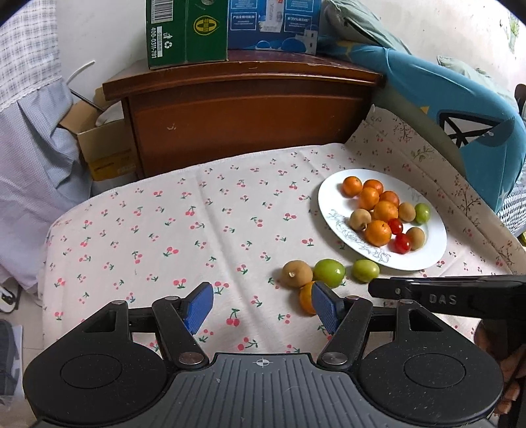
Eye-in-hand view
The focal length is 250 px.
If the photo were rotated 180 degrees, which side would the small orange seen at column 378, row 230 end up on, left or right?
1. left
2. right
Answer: 1.
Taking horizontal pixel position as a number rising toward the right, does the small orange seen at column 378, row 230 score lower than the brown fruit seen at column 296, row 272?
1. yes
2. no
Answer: 2.
